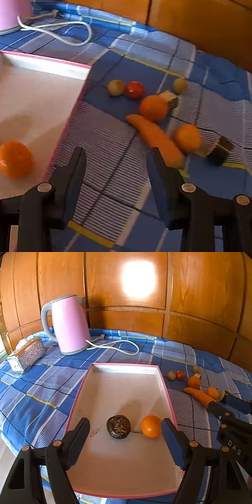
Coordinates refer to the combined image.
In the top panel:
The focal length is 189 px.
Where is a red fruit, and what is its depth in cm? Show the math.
Location: (135, 89)
Opposite edges: (125, 90), (145, 90)
Size in the image = 145 − 125 = 20 px
Real size ≈ 3.2 cm
Distance = focal length × real size ÷ size in the image = 189 × 3.2 ÷ 20 = 30.2 cm
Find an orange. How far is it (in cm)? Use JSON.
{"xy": [14, 159], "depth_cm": 15.9}
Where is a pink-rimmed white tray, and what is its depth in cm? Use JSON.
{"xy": [47, 65], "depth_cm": 30.1}
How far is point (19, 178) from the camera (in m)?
0.174
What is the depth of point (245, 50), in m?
0.394
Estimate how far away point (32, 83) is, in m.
0.286
